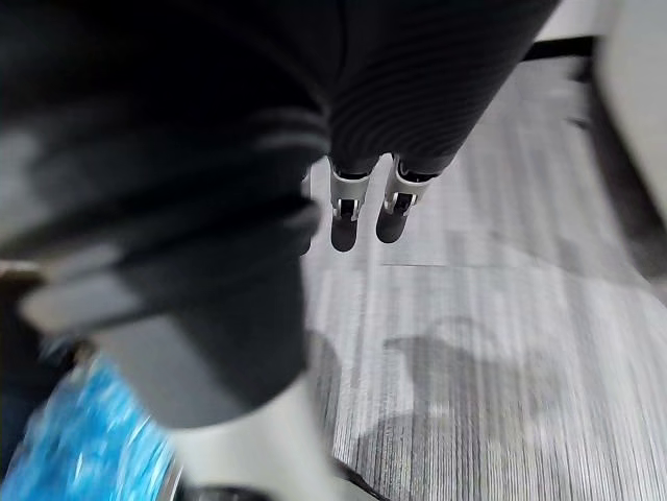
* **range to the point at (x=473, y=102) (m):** 0.07
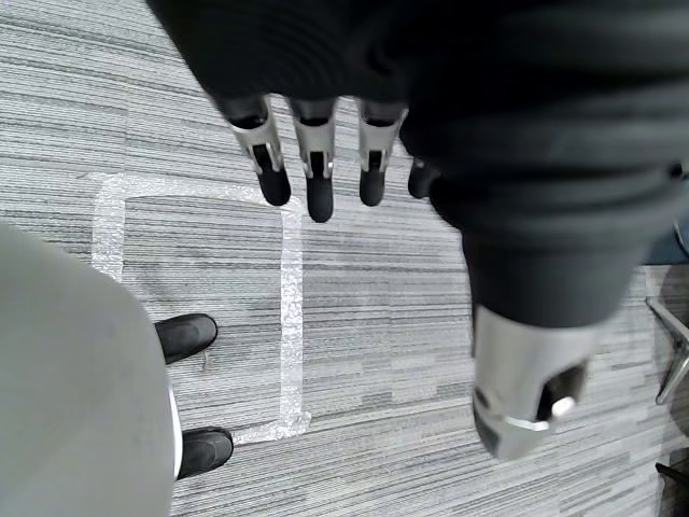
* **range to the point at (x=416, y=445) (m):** 0.67
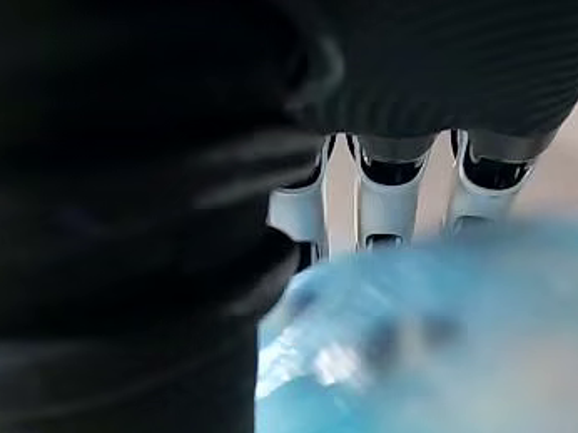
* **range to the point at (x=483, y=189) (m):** 0.13
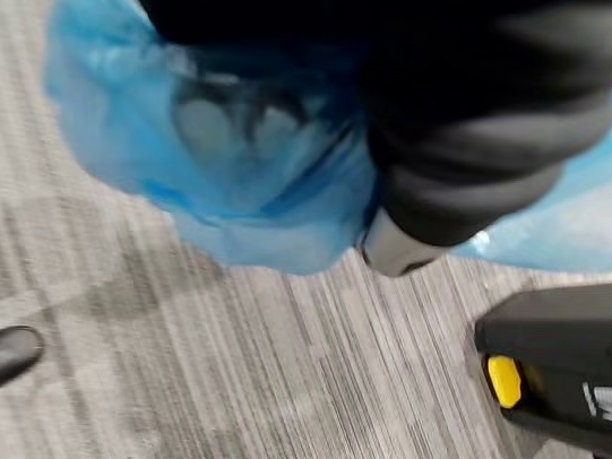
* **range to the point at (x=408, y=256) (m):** 0.10
